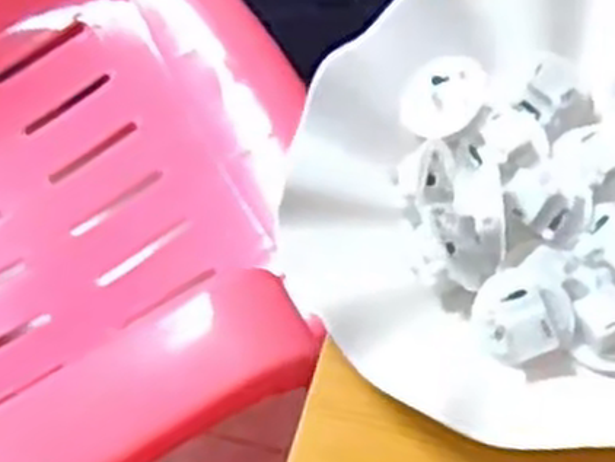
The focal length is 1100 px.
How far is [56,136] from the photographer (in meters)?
0.735

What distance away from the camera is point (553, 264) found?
14.25 inches

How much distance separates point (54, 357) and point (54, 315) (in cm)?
3.0

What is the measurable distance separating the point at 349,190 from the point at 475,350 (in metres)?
0.074

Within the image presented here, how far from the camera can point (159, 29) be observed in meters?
0.736

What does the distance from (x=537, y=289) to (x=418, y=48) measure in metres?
0.107

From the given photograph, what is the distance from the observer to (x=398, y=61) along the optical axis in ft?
1.326

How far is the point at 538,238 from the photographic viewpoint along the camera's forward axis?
1.223ft

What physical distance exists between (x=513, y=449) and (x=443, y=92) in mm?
131

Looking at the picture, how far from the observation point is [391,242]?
15.26 inches

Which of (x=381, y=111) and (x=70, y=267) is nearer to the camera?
(x=381, y=111)

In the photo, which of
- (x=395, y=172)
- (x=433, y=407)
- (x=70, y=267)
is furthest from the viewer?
(x=70, y=267)

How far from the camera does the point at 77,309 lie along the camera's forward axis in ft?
2.344

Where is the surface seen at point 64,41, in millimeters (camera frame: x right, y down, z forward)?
(-162, -127, 745)

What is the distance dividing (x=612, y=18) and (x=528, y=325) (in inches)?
5.29

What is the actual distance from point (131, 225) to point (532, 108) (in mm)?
382

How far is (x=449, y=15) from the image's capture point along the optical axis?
40.9cm

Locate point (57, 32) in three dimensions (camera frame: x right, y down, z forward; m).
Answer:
(-0.167, -0.133, 0.749)

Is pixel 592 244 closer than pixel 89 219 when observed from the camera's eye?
Yes

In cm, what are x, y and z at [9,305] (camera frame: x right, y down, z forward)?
(-18.7, 4.7, 70.5)

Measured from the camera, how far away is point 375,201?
0.391 m

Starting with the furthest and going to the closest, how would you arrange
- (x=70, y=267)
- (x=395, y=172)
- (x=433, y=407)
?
(x=70, y=267)
(x=395, y=172)
(x=433, y=407)

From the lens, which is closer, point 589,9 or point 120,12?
point 589,9
